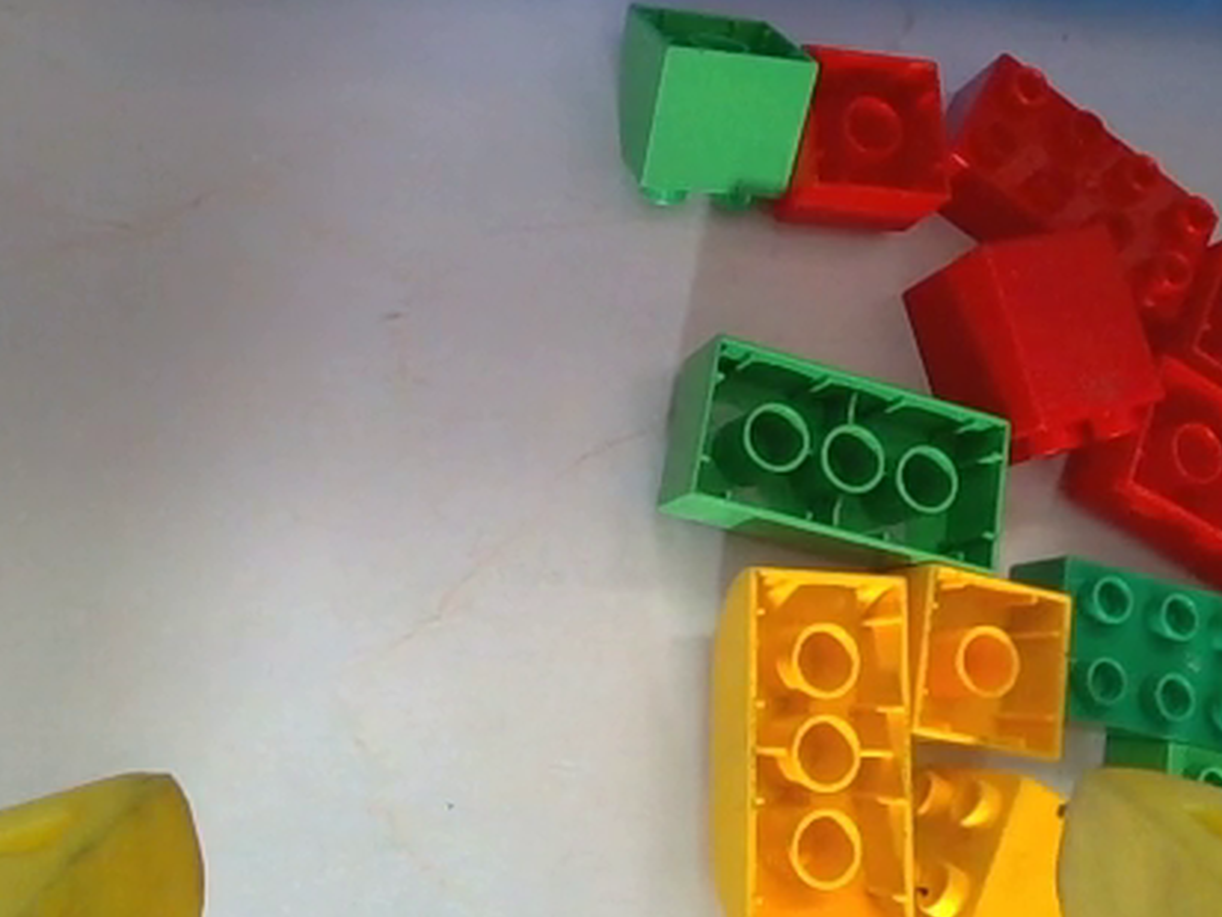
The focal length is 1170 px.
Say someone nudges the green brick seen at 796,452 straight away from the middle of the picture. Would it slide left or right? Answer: right
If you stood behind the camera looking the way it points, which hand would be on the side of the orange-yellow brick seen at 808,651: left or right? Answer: right
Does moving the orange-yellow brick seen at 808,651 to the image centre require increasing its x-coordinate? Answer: no
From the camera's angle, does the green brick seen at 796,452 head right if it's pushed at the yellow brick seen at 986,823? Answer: yes
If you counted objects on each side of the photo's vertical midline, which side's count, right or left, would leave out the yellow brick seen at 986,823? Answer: left
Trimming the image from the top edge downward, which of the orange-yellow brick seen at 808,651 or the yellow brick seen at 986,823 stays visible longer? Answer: the yellow brick
